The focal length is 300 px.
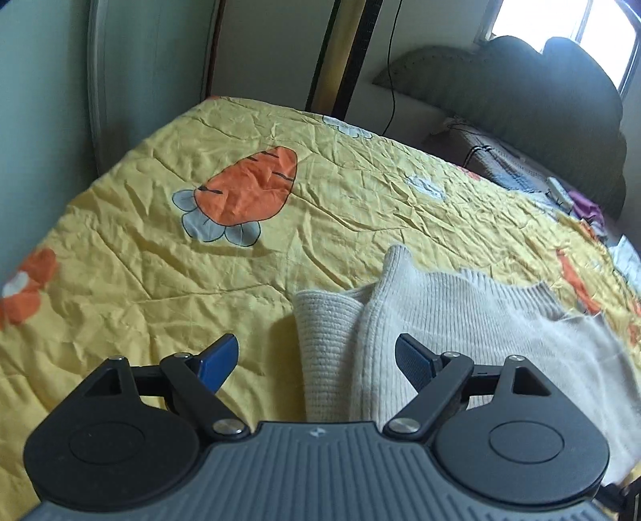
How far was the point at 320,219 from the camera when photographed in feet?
1.02

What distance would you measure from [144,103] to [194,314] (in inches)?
33.31

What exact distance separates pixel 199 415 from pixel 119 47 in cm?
82.7

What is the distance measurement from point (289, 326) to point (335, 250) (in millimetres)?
100

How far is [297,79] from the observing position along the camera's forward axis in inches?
44.03

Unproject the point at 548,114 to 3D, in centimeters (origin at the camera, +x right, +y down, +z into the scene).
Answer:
(120.3, -78.3, 105.1)

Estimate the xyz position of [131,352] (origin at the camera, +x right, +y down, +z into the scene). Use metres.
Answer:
(-0.116, 0.054, 0.158)

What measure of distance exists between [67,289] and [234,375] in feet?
0.47

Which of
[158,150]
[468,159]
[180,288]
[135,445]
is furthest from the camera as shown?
[468,159]

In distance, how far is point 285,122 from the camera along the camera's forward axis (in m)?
0.48

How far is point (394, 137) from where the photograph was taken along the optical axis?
1217 millimetres

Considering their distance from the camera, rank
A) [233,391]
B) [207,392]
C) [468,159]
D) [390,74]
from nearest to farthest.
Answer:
[207,392], [233,391], [468,159], [390,74]

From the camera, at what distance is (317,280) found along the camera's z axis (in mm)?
251

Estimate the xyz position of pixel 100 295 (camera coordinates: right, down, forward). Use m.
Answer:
(-0.156, 0.021, 0.175)

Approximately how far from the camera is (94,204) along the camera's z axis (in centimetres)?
22.9

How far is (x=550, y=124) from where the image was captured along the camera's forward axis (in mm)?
1085

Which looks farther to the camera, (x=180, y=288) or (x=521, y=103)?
(x=521, y=103)

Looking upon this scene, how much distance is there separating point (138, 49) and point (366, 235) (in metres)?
0.80

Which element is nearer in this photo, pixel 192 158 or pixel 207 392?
pixel 207 392

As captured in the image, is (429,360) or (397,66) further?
(397,66)

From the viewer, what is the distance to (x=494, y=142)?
1.06 meters

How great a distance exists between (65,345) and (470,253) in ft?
1.41

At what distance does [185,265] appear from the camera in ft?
0.72
